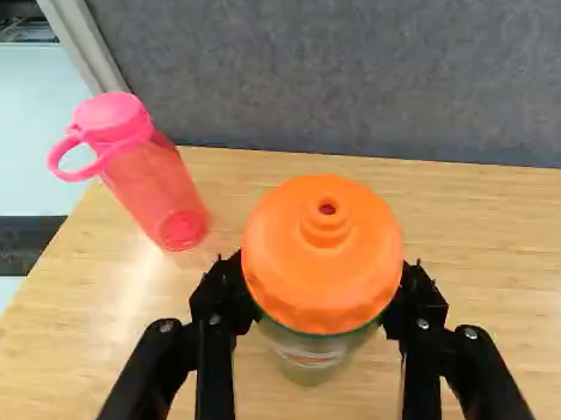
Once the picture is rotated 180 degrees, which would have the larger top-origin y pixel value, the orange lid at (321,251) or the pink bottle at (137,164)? the pink bottle
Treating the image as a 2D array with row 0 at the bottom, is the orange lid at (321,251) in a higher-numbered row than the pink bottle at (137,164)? no
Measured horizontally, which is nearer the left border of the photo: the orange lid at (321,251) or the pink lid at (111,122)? the pink lid
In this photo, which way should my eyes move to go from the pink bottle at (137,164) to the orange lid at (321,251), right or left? right
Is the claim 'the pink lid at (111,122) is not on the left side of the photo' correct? no
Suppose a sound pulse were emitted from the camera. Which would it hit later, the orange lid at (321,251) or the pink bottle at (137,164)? the pink bottle
